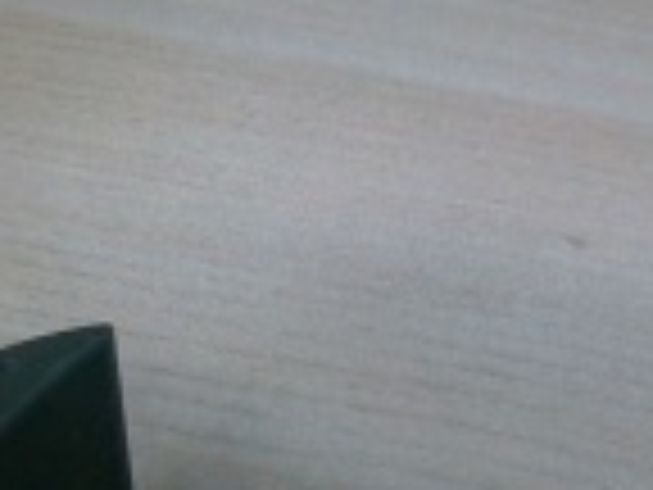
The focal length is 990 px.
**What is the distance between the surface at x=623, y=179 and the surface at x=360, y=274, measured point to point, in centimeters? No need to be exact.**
2

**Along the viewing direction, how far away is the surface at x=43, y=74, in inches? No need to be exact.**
4

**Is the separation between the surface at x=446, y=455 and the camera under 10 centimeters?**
yes

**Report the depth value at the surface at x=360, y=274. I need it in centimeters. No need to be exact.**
8

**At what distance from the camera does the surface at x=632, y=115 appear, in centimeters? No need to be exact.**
8

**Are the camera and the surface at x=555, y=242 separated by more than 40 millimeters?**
yes

